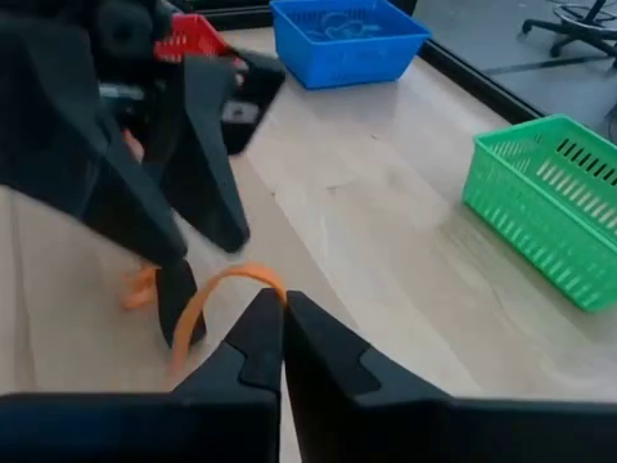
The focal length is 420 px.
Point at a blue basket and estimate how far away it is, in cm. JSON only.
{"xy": [339, 57], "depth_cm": 43.2}
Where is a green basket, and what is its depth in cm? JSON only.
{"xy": [540, 199], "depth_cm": 28.3}
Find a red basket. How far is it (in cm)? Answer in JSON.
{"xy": [194, 39], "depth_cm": 43.5}
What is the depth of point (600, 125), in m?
2.356
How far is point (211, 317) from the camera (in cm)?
26.0
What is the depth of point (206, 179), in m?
0.146
